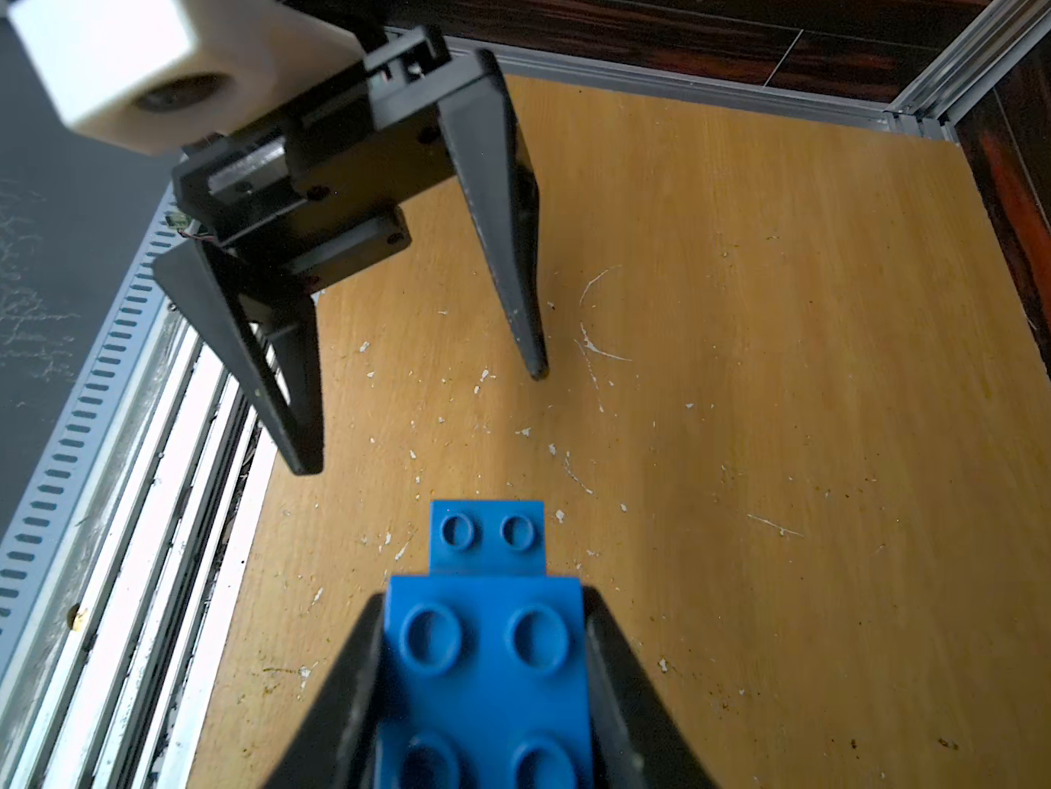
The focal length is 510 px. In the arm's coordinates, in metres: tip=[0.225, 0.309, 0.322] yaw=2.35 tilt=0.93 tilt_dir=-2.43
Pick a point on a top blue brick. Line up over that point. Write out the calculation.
Top blue brick: at (486, 665)
Going straight down, the gripper lands at: (470, 619)
Error right in the image ≈ 0.001 m
Error up in the image ≈ -0.005 m
Image right, in the arm's axes = (cos(yaw), sin(yaw)) = (cos(2.35), sin(2.35)) = (-0.703, 0.711)
Image up, in the arm's axes = (-sin(yaw), cos(yaw)) = (-0.711, -0.703)
Move = error right × image right + error up × image up = 0.001 × (-0.703, 0.711) + (-0.005) × (-0.711, -0.703) = (0.003, 0.004) m
New position = tip + move = (0.225, 0.309) + (0.003, 0.004) = (0.228, 0.313) m
Distance to move = √(0.003² + 0.004²) = 0.005 m
Lined up to begin with (within 0.02 m)? 0.005 < 0.02, so yes
